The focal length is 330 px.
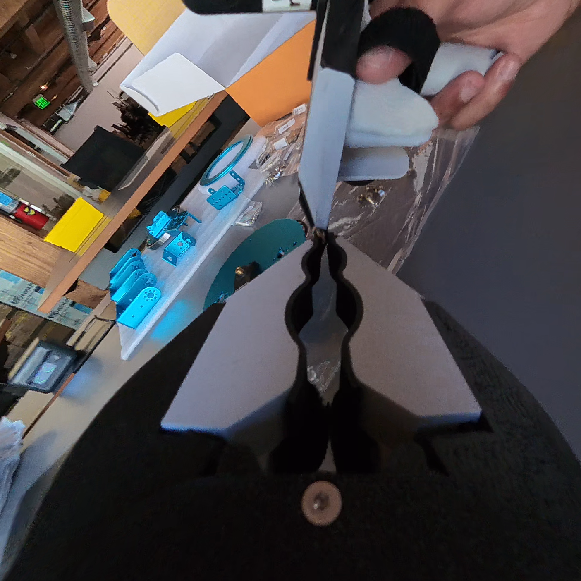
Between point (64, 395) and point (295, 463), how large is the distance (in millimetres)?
506

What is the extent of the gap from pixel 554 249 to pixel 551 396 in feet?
0.236

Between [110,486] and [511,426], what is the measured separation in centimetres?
7.2

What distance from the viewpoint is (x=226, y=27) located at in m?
0.821

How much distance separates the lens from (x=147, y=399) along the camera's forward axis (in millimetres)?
74

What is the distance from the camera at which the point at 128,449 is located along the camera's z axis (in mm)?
66

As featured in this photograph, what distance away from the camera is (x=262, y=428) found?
0.070m

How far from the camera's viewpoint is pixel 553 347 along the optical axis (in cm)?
13.2

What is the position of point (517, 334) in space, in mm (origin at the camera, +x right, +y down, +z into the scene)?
(106, 20, 144)

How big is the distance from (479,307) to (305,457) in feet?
0.403

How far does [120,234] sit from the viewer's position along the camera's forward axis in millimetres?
1408

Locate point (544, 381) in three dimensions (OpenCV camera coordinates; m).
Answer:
(0.106, 0.037, 0.129)

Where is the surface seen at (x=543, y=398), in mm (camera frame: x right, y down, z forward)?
(104, 43, 127)

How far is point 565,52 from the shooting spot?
20.1cm

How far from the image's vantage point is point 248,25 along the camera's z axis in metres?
0.730

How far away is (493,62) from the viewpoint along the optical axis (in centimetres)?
16.4
